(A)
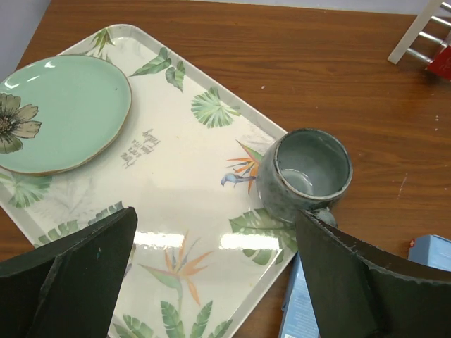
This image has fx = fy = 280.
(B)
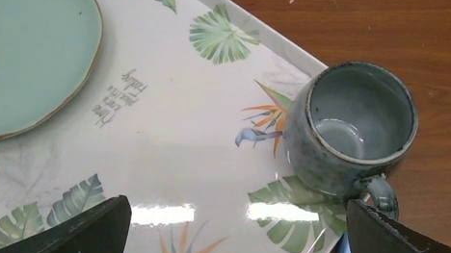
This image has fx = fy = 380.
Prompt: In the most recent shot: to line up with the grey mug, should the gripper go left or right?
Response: right

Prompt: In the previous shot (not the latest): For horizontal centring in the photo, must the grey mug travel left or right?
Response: left

